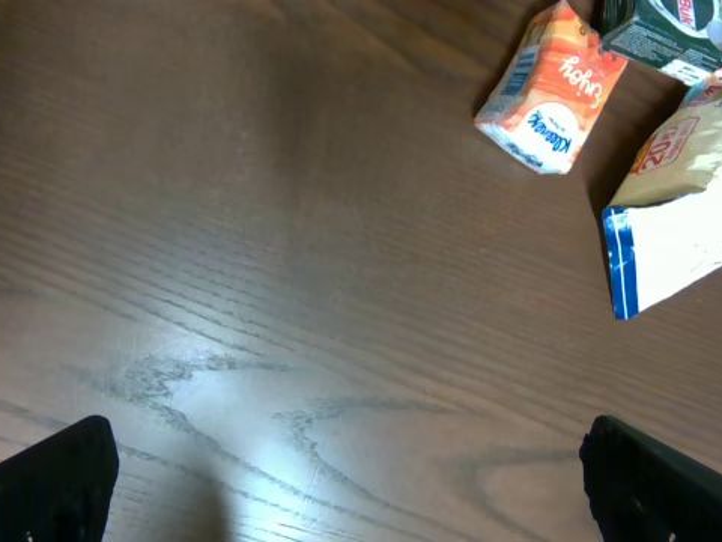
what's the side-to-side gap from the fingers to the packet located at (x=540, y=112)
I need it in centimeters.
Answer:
Right by 9.8 centimeters.
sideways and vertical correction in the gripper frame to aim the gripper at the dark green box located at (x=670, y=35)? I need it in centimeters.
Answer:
Right by 16.0 centimeters and up by 7.2 centimeters.
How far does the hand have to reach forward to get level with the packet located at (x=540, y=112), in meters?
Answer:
0.184 meters.
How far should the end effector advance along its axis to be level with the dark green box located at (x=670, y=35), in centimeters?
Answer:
19.5 centimeters.
